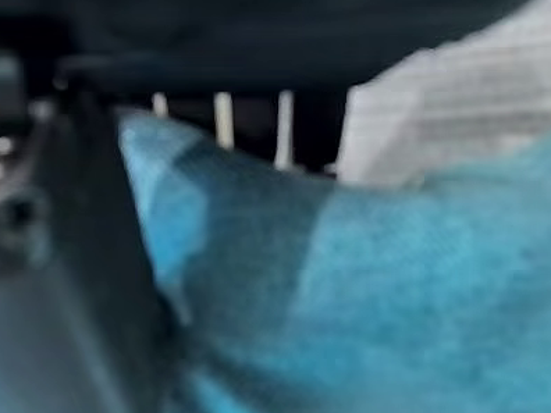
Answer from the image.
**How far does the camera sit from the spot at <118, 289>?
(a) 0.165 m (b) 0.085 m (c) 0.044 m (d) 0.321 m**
(b)

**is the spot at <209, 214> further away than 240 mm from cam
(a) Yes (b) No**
(b)

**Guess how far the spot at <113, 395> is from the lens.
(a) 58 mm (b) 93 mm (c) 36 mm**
(b)

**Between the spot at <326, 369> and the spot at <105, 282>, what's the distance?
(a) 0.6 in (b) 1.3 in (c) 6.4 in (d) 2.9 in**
(d)

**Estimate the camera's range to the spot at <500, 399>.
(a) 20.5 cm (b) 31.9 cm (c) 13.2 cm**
(c)

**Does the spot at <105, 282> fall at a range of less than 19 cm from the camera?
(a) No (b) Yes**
(b)

